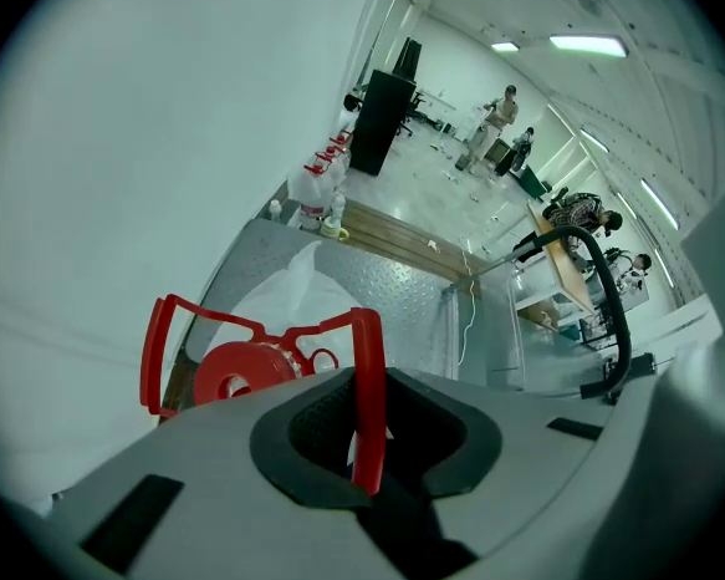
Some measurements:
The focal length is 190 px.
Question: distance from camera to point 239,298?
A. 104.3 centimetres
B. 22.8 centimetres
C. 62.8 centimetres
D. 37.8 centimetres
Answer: C. 62.8 centimetres

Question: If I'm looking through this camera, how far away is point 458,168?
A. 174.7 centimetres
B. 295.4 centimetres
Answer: B. 295.4 centimetres

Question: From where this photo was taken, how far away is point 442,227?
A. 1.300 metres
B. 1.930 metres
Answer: B. 1.930 metres

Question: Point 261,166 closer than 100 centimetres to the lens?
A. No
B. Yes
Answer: B. Yes

